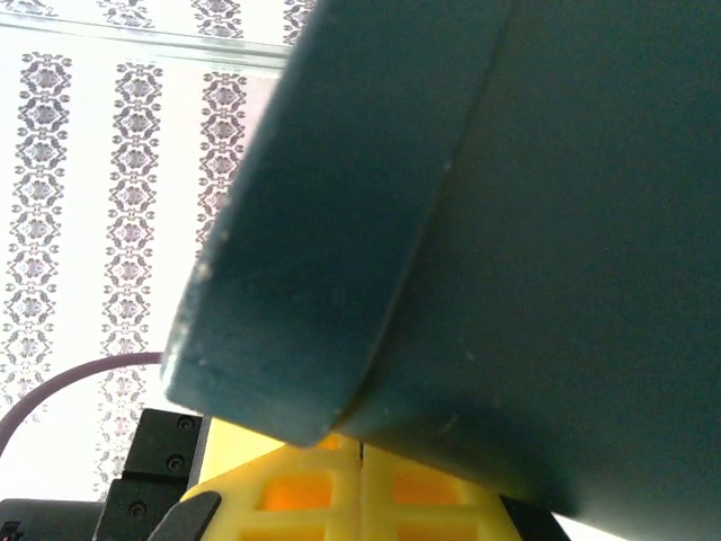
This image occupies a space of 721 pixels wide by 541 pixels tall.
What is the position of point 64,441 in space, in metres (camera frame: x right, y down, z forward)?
(-0.445, 0.249, 0.658)

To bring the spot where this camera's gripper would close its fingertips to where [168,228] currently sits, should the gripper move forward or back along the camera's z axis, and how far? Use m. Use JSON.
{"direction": "forward", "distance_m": 0.616}

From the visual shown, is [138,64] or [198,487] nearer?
[198,487]

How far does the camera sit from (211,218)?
724 millimetres

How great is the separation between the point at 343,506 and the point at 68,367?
757 millimetres

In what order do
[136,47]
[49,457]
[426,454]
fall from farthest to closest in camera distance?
[136,47] > [49,457] > [426,454]

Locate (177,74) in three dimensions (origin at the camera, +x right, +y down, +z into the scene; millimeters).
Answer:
(-304, -332, 729)

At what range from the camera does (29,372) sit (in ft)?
2.151

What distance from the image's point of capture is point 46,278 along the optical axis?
2.195 ft

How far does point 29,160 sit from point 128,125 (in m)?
0.155

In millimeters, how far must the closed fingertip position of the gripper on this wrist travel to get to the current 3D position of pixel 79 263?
732

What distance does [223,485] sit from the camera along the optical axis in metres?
0.065

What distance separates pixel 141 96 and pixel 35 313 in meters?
0.378

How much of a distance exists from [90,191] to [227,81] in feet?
0.929

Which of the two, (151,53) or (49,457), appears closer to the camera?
(49,457)

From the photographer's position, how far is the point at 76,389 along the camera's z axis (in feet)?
2.184

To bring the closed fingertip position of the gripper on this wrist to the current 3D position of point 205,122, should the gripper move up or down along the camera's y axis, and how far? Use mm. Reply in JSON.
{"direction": "up", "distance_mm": 290}

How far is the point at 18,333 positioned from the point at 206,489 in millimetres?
770

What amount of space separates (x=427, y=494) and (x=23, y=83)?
0.879 m

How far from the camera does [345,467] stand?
7.1 cm

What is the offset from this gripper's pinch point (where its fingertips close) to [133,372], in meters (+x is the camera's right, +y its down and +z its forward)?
(-0.353, 0.115, 0.589)

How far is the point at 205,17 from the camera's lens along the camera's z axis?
66.4 cm

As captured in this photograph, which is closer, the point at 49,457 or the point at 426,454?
the point at 426,454

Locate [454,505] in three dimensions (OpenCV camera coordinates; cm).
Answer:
(1.3, 3.2, 6.1)

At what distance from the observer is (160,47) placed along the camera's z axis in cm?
71.1

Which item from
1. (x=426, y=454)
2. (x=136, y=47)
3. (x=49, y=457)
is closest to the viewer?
(x=426, y=454)

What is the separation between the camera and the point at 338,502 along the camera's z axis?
0.061 metres
